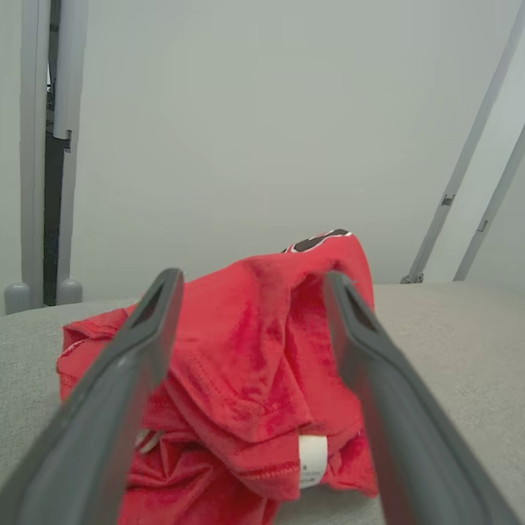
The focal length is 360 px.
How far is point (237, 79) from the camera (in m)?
0.641
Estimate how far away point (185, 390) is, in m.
0.169
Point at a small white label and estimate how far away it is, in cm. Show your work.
Position in the image: (313, 460)
Opposite edges: (313, 435), (313, 485)
Span in pixels = 485 - 435 = 50 px
Actual span ≈ 2.7 cm
Depth = focal length × actual span / span in pixels = 360 × 2.7 / 50 = 19.4 cm
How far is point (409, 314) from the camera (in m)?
0.526
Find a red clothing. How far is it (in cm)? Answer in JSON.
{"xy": [238, 368], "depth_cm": 18.1}
